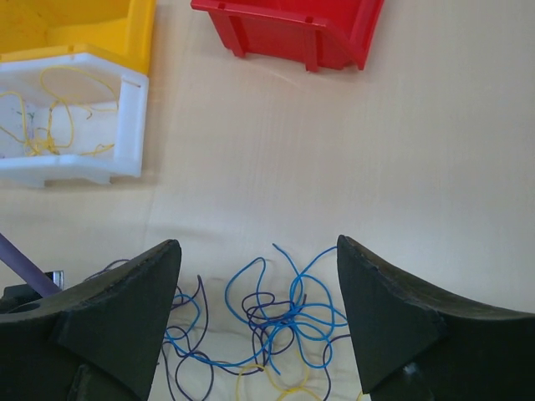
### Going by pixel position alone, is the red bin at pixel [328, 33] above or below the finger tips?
above

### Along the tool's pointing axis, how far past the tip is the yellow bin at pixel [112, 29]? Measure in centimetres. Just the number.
37.3

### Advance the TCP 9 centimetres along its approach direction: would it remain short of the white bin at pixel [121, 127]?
yes

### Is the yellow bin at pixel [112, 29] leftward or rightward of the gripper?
left

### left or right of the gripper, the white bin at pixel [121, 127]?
left

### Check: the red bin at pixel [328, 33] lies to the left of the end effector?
no

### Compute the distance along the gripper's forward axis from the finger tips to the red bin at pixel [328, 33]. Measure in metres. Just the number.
0.234

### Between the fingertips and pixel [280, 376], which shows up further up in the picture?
the fingertips

